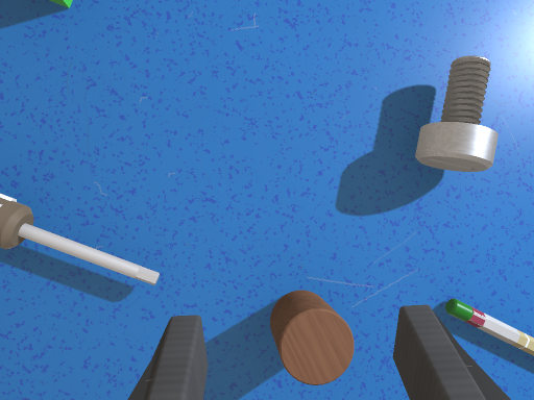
Tell me which is closer to the gripper: the bolt at <459, 135> or the cylinder at <311, 338>.

the cylinder

What does the arm have to do, in the gripper's frame, to bring its fingertips to the screwdriver at <22, 228>?

12.9 cm left; 0.6 cm up; 6.8 cm forward

Compute the x-y correction (end-effector frame, no approach) needed to point the gripper at the spot at pixel <456, 180>.

10.3 cm right; 1.3 cm up

Move the end effector until it points at the spot at pixel <482, 76> — how far in each direction, sideways and vertical?

10.3 cm right; 7.2 cm up

The spot at pixel <47, 47>, left or right of the fingertips, and how much?

12.6 cm left

How far ahead of the fingertips, in the direction they point, is the spot at pixel <482, 76>?

roughly 10.7 cm

What up/down adjustment of the end effector, in its own frame, centers it on the spot at pixel <47, 47>?

8.5 cm up

Project the fingertip-to-spot at pixel <456, 180> vector onto the approach axis: how long is it?

roughly 10.8 cm

